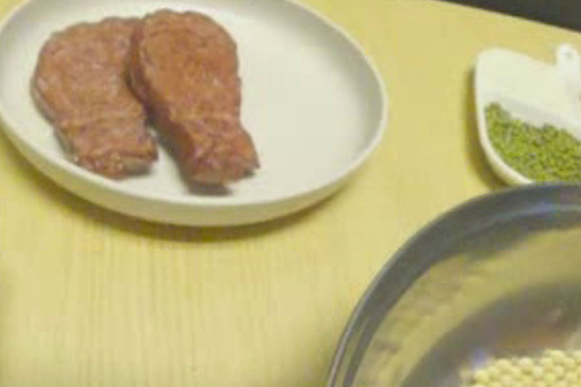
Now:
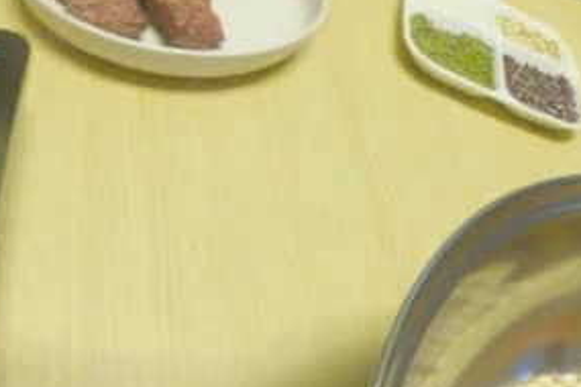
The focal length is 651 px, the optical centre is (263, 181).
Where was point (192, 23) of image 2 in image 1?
[216, 150]
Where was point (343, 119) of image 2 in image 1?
hidden
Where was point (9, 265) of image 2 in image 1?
out of view
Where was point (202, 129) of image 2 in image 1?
[236, 298]
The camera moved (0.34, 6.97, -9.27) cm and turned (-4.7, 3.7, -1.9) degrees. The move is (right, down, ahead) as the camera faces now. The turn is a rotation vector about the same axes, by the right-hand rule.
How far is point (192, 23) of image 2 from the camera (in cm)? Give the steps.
In image 1: (216, 150)
Lens distortion: too large to triangulate
Depth by eye: about 40.4 cm
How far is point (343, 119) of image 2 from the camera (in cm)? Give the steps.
In image 1: hidden, so can't triangulate
Depth by eye: about 42.5 cm
